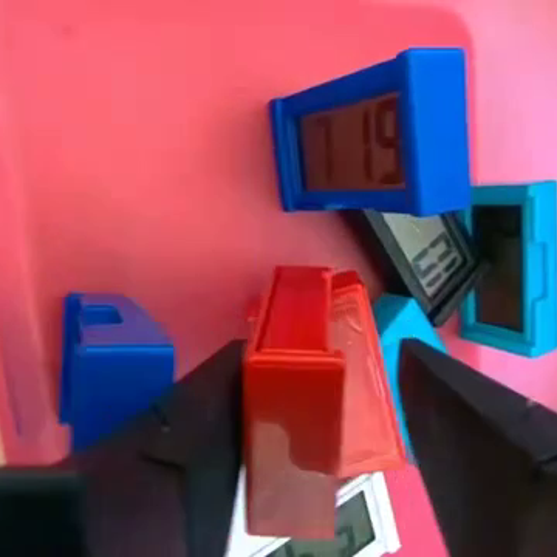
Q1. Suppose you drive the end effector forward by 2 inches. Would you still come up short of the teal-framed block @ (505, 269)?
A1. Yes.

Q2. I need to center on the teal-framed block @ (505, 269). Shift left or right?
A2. Right.

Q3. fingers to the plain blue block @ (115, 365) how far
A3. 1.9 inches.

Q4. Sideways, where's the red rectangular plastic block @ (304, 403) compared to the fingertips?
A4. Left 0.3 inches.

